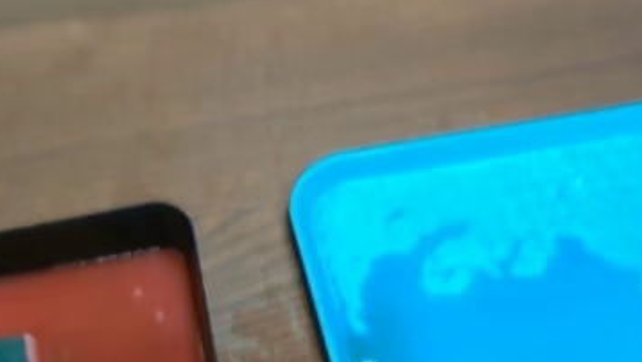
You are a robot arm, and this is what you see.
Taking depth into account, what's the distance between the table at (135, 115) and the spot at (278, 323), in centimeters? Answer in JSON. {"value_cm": 20.7}
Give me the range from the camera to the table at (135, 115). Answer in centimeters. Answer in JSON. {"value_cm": 43.8}
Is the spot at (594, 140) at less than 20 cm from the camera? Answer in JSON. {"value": false}
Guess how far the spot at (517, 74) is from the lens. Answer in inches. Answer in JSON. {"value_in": 19.2}
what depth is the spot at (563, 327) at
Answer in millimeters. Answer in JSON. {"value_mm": 336}
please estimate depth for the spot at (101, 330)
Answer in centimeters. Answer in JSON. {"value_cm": 31.5}
